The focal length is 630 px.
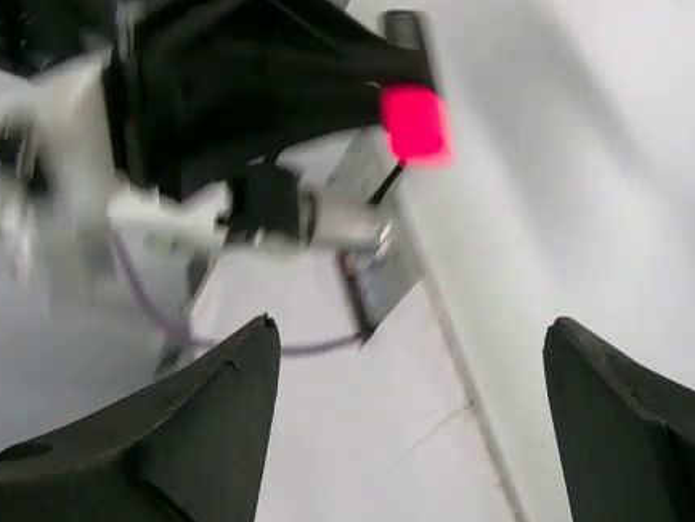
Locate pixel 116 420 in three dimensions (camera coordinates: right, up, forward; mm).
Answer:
(-32, -22, 92)

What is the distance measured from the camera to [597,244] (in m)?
0.413

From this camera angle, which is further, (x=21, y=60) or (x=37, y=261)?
(x=21, y=60)

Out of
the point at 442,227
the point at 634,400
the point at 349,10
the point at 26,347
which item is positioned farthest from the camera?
the point at 26,347

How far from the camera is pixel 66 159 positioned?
0.214 meters

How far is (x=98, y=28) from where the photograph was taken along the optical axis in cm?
24.6

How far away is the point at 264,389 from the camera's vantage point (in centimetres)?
13.6

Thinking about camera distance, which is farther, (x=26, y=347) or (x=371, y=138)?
(x=26, y=347)

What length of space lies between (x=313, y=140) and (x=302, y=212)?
1.016ft

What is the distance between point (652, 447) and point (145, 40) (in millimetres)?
202

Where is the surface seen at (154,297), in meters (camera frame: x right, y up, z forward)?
(-0.369, -0.070, 1.278)

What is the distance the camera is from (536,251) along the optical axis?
18.17 inches

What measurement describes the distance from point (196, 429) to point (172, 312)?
1.266 meters

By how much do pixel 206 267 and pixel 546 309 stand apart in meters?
0.768

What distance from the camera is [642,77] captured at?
38.6 cm

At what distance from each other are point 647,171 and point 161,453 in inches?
14.73

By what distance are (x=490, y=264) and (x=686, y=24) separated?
0.748ft

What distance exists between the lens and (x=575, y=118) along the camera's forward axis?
0.435 meters

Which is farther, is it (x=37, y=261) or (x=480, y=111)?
(x=480, y=111)

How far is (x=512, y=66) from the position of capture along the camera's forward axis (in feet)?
1.623

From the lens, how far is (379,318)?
2.096 ft

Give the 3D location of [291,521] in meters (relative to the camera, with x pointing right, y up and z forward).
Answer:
(-0.066, -0.315, 0.789)

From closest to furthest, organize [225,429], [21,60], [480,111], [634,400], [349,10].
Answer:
[634,400] < [225,429] < [21,60] < [480,111] < [349,10]
